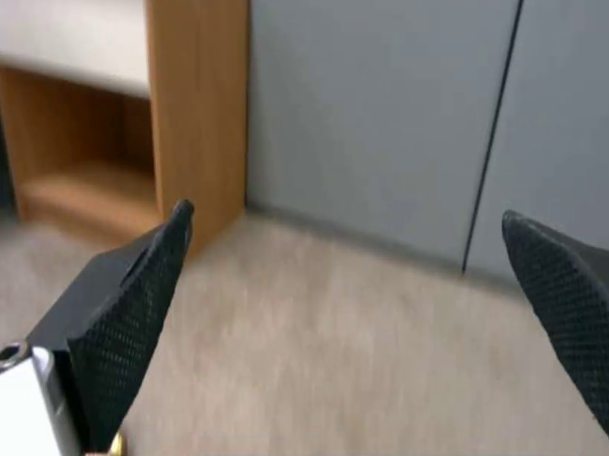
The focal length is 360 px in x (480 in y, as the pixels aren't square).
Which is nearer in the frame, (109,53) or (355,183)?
(109,53)

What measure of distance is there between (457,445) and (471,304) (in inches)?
11.48

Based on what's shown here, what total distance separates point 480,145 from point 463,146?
0.030 m

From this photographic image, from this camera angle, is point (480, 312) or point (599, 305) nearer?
point (599, 305)

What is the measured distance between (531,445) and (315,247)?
0.484m

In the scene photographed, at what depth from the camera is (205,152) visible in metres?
0.741

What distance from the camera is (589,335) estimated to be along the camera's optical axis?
0.081 meters

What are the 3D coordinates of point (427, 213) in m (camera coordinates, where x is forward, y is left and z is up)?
(0.767, -0.264, 0.022)

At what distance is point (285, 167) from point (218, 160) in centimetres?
16.2

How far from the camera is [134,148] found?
99.3cm

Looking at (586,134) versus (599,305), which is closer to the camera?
(599,305)

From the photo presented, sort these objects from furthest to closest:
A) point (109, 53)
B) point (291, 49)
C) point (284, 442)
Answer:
point (291, 49) → point (109, 53) → point (284, 442)

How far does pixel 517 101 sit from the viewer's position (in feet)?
2.108

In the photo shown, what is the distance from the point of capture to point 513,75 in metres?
0.634

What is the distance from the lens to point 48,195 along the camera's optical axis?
75.4cm

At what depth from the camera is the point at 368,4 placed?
0.699 meters

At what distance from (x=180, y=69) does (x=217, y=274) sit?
0.939 ft

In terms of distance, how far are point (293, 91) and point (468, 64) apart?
1.186ft

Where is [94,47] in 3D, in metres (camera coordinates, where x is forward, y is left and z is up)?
(0.583, 0.330, 0.214)

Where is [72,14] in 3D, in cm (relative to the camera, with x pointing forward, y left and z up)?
(58.1, 36.3, 25.1)

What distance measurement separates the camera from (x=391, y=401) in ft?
1.621

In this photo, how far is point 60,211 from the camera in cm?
75.2

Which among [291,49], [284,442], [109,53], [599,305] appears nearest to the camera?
[599,305]
